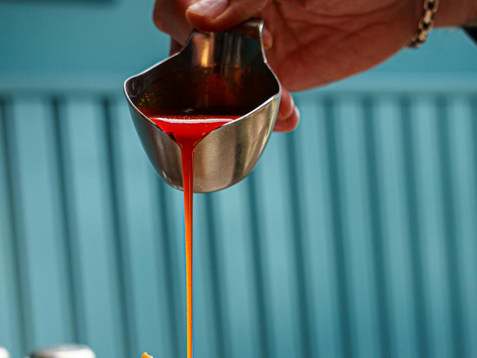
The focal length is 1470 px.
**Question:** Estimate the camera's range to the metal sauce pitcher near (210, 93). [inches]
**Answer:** 27.8

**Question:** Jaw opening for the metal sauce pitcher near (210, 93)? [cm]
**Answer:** 6.7

